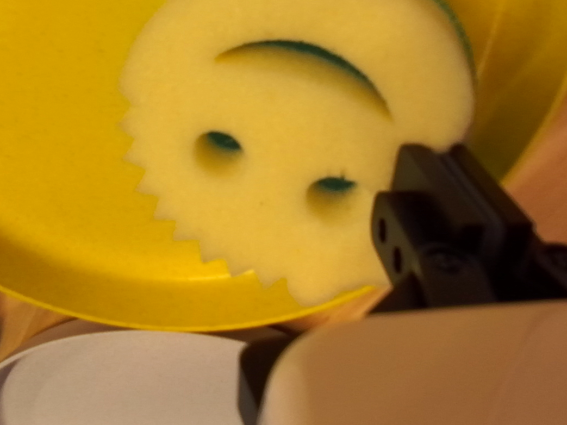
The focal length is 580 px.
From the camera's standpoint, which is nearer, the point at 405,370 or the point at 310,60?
the point at 405,370

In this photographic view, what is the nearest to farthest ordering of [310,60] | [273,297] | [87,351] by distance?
[310,60] → [273,297] → [87,351]

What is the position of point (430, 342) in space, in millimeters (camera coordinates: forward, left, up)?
(79, -19, -17)

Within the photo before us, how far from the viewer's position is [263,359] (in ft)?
0.33

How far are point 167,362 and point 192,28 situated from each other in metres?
0.20

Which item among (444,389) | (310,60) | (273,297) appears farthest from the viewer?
(273,297)

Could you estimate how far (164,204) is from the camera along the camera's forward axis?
0.18 metres

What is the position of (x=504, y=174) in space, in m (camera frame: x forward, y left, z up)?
(0.197, -0.070, 0.012)

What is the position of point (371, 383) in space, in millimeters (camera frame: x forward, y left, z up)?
(73, -10, -21)

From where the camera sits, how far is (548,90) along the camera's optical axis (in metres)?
0.18

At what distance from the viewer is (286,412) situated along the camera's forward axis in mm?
71

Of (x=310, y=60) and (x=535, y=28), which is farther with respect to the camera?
(x=535, y=28)

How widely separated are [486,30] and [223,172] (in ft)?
0.31

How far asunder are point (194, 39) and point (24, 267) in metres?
0.14

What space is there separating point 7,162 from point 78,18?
0.229 feet

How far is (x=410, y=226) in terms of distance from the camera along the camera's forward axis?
135 millimetres

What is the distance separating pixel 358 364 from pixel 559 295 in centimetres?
5.5

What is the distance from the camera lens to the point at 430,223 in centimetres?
13.6

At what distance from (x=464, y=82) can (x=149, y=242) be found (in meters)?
0.15

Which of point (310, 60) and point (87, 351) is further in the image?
point (87, 351)

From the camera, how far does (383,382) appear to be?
0.240ft

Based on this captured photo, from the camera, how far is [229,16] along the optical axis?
144mm

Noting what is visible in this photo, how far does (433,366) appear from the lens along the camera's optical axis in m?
0.07
